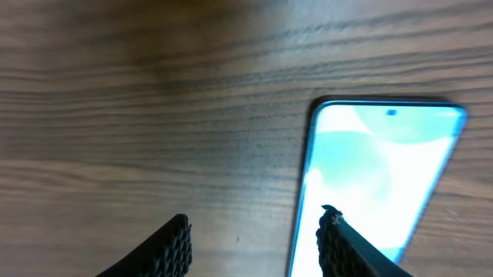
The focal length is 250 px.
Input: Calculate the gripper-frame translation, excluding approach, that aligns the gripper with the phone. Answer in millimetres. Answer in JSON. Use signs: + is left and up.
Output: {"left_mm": -71, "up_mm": 13}
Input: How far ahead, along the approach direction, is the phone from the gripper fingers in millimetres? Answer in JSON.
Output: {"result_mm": 46}
